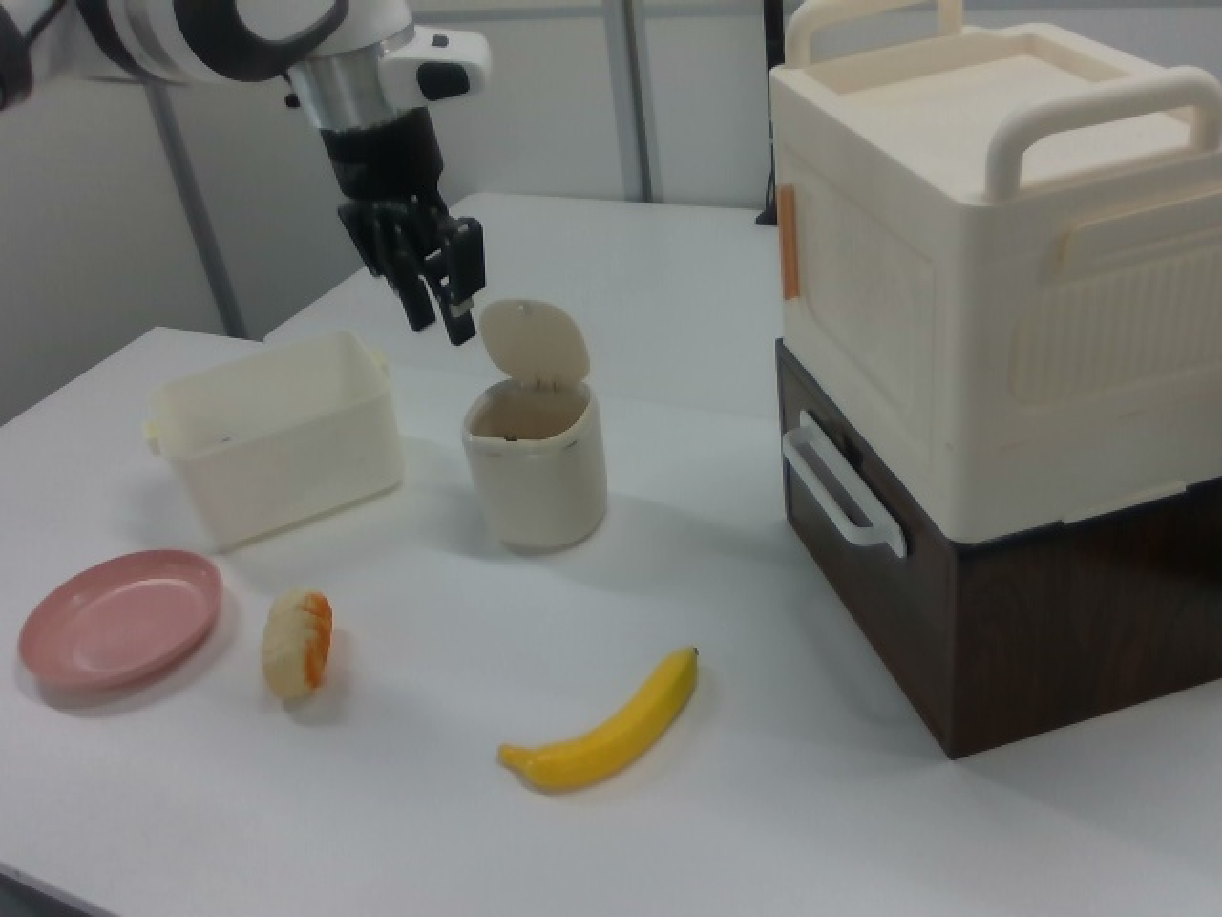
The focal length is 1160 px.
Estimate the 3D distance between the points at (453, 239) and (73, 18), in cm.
26.1
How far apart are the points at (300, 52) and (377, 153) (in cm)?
9.6
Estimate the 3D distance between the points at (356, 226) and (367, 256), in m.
0.03
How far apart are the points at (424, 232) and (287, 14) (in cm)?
18.7
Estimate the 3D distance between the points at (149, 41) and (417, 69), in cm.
16.4
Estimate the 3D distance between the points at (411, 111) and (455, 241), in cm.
9.6
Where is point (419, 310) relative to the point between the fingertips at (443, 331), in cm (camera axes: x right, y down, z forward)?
-2.0, -1.7, 0.6
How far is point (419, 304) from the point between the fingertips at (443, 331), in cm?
3.0
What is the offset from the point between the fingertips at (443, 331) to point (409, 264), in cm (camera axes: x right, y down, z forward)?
-2.6, -5.1, -0.6
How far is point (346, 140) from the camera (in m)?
0.78
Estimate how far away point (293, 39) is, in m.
0.67
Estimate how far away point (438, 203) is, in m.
0.81
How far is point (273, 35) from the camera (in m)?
0.66
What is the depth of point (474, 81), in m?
0.76
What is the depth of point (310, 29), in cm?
68.0
